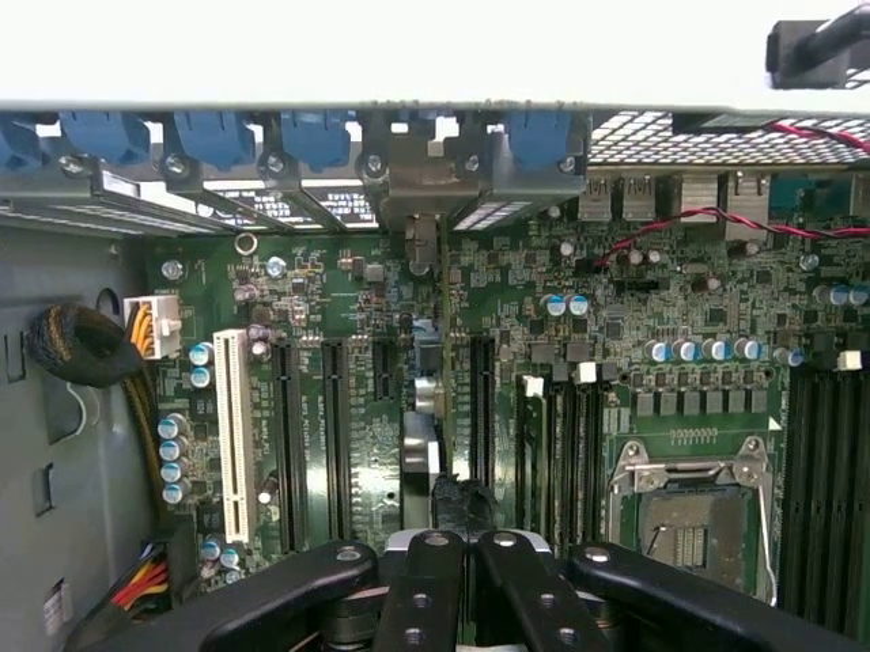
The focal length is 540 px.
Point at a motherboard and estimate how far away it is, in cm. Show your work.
Location: (615, 394)
Endpoints: (156, 377), (790, 393)
Size in pixels = sqrt((790 - 156)**2 + (393 - 377)**2) = 634 px
Physical size ~ 27.5 cm
Depth = focal length * physical size / size in pixels = 540 * 27.5 / 634 = 23.4 cm
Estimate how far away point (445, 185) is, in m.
0.11
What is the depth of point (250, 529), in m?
0.22
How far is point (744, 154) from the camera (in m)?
0.17
